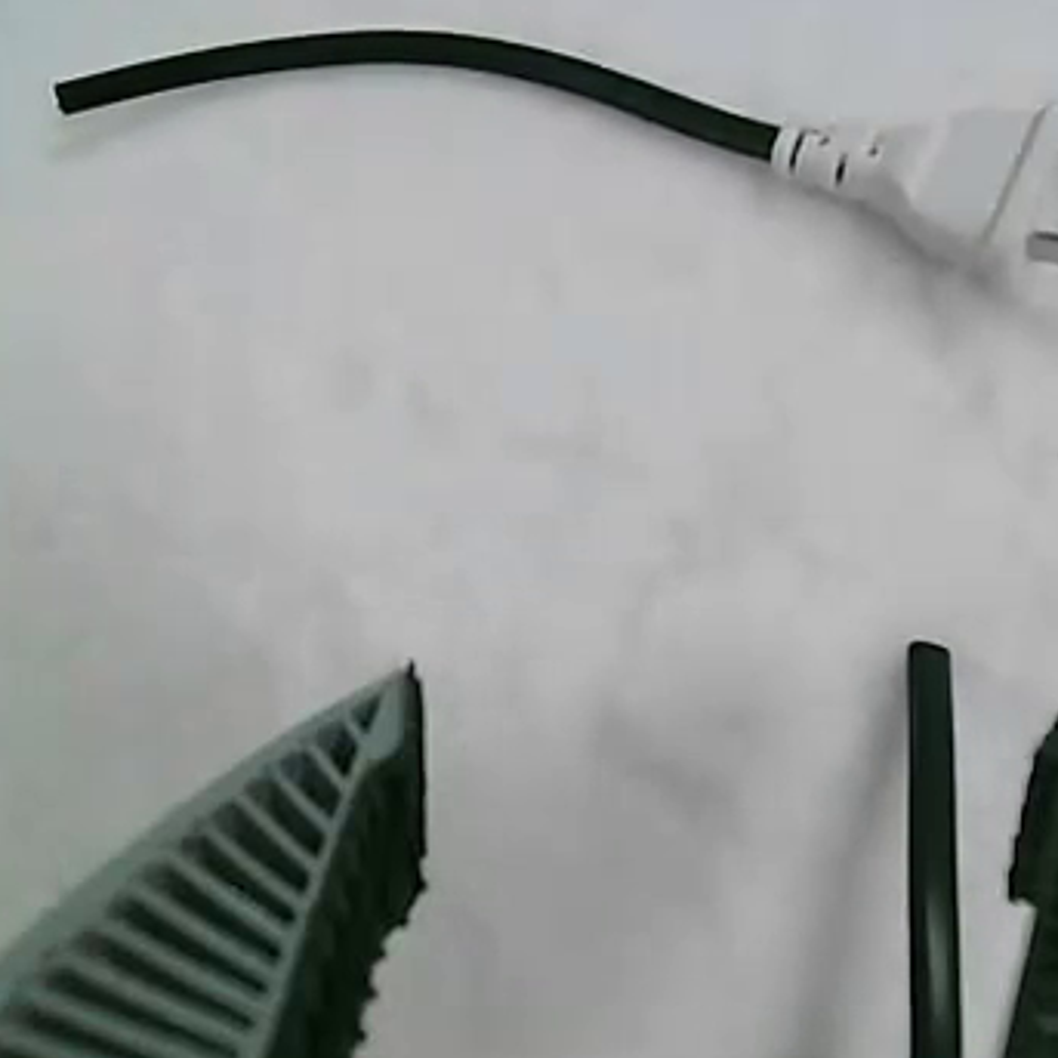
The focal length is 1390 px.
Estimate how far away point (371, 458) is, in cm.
20.9
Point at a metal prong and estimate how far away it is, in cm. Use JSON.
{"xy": [1053, 248], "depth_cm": 18.0}
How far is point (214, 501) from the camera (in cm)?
21.5
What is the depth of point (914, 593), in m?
0.177
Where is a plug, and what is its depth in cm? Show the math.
Pixel: (973, 183)
Edge pixels: (974, 268), (988, 108)
Apparent span = √((988 - 974)² + (268 - 108)²) = 161 px
Actual span ≈ 2.1 cm
Distance = focal length · actual span / apparent span = 1390 · 2.1 / 161 = 18.1 cm
